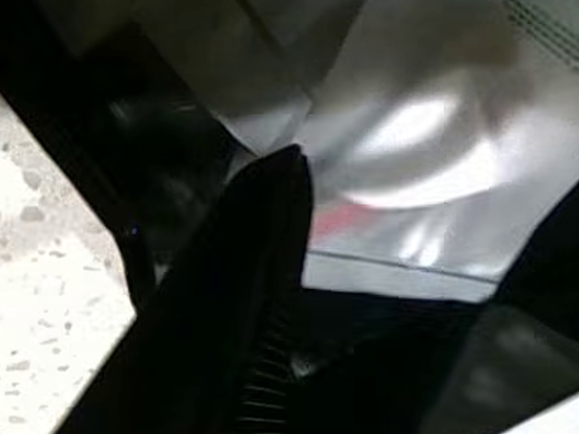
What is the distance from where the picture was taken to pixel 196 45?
156mm

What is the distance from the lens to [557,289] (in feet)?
0.68

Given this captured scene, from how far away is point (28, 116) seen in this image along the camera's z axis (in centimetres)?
13.9

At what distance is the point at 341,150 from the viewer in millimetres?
166

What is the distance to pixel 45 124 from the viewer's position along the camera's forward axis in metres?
0.14

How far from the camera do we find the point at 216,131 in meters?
0.17

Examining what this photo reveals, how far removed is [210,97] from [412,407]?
8.6 centimetres

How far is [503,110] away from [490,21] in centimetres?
1.7

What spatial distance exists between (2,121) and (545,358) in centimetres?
12.2

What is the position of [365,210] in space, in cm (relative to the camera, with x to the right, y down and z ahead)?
(1.5, -0.1, 17.8)

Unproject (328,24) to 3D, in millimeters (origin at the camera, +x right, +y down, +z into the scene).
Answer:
(7, -32, 155)

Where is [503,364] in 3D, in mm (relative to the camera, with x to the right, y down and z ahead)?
(48, 33, 202)

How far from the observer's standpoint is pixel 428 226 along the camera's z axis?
184 millimetres

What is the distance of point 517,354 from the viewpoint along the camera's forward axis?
202 mm

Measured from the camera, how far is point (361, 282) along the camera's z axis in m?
0.20
